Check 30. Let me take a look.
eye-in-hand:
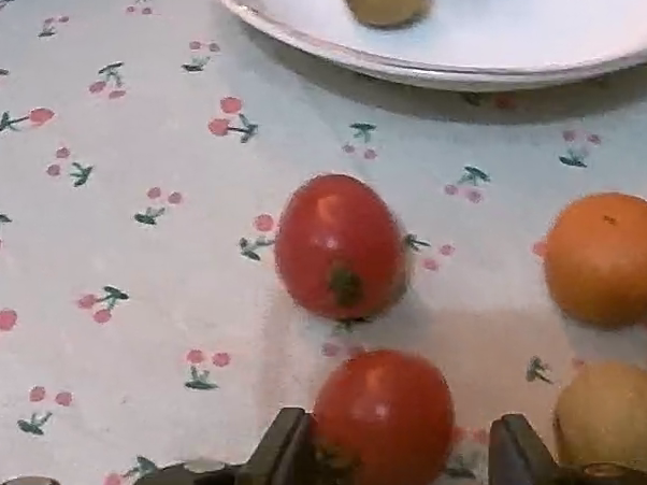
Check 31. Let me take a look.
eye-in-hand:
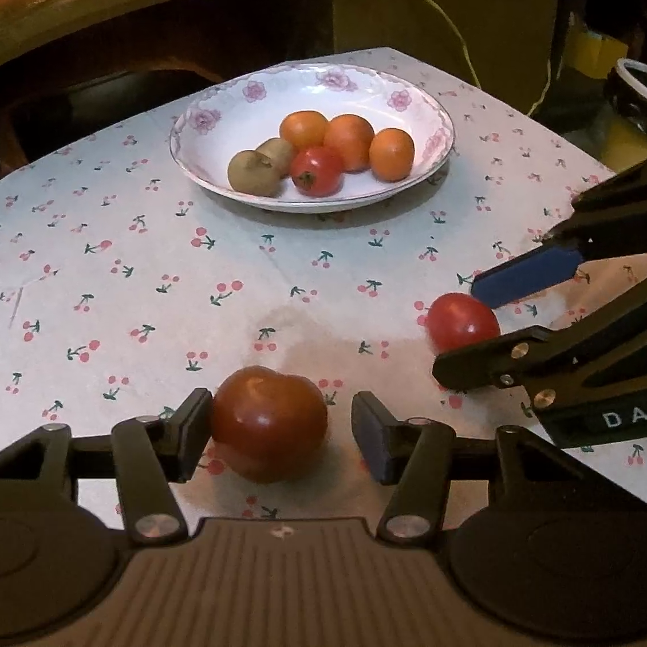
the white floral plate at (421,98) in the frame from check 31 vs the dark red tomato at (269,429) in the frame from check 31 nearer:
dark red tomato
